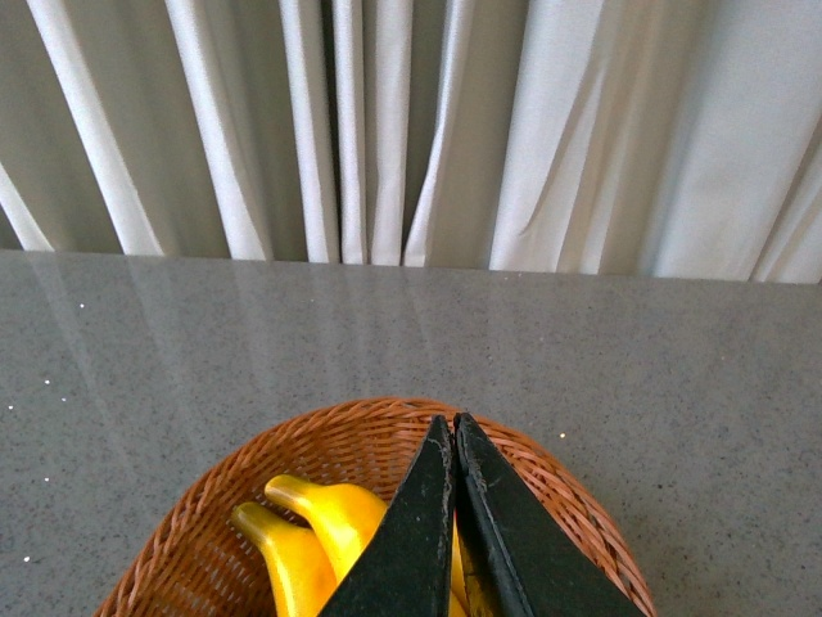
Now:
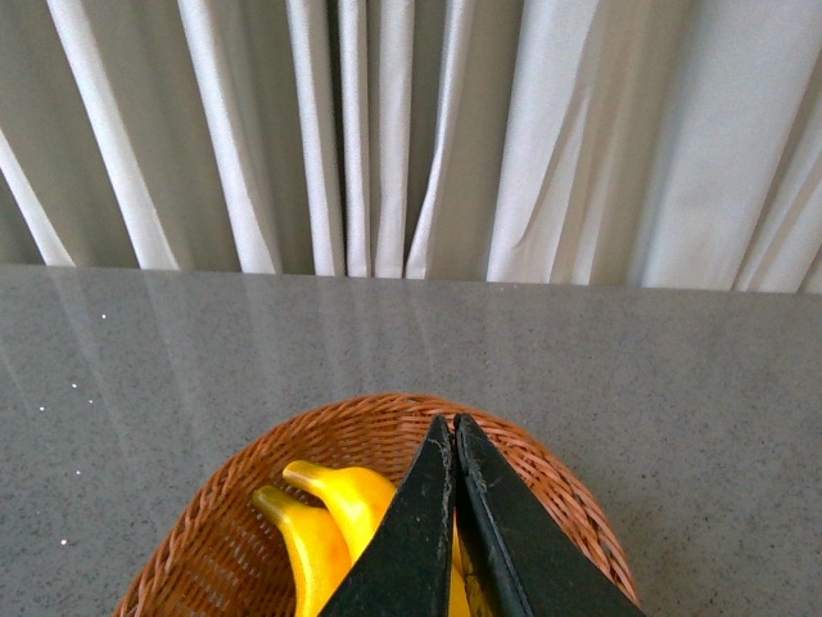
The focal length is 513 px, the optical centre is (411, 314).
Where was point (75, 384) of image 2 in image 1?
[48, 381]
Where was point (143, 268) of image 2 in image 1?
[126, 253]
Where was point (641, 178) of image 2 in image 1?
[657, 160]
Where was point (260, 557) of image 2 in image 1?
[240, 579]
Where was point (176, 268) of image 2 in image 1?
[161, 253]
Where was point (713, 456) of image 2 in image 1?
[734, 464]
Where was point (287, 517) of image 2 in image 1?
[269, 538]
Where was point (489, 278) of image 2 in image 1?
[493, 265]
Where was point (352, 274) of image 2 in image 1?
[347, 261]
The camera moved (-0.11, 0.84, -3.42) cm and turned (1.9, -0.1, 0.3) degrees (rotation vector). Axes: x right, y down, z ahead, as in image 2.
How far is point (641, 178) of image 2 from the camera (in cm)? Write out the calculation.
In image 1: (657, 160)
Lens distortion: small
With the camera's turn undone = (657, 160) rotated by (-1.9, 0.1, -0.3) degrees = (655, 177)
Disparity in x = 655 - 641 = 14 px
Pixels from centre = 655 - 411 = 244 px
Depth = (focal length · move right - pixels from centre · move ahead) / disparity = (513 · (-0.11) - 244 · (-3.42)) / 14 = (-56.43 - (-834.48)) / 14 = 778.05 / 14 = 55.6 cm
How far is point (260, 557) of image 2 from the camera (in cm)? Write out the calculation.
In image 1: (240, 579)
Lens distortion: small
With the camera's turn undone = (240, 579) rotated by (-1.9, 0.1, -0.3) degrees = (239, 602)
Disparity in y = 602 - 557 = 45 px
Pixels from centre = 602 - 314 = 288 px
Depth = (focal length · move down - pixels from centre · move ahead) / disparity = (513 · 0.84 - 288 · (-3.42)) / 45 = (430.92 - (-984.96)) / 45 = 1415.88 / 45 = 31.5 cm
